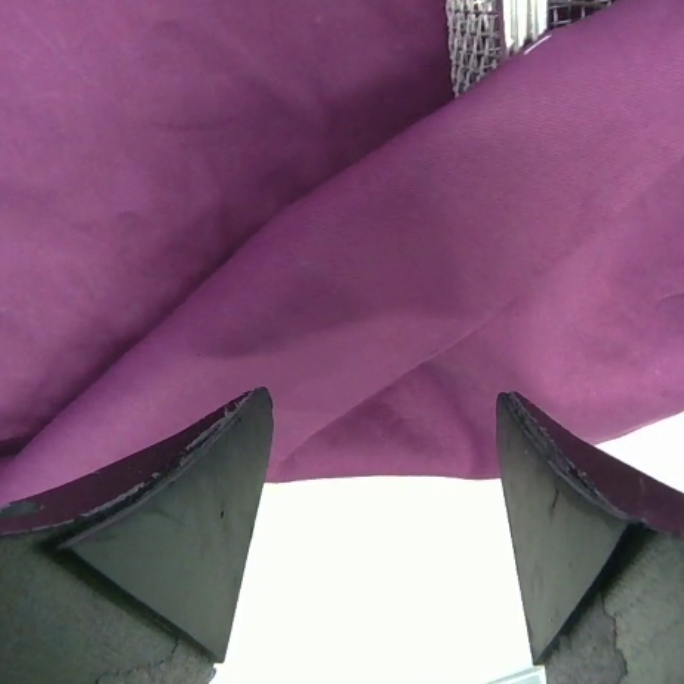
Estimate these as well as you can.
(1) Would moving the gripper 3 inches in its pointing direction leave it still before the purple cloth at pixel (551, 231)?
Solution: No.
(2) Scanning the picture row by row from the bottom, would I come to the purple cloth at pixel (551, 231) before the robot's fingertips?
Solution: No.
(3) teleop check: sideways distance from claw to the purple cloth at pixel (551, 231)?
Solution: Should be 0.044 meters to the right.
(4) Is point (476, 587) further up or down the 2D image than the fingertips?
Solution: In the 2D image, point (476, 587) appears further down.
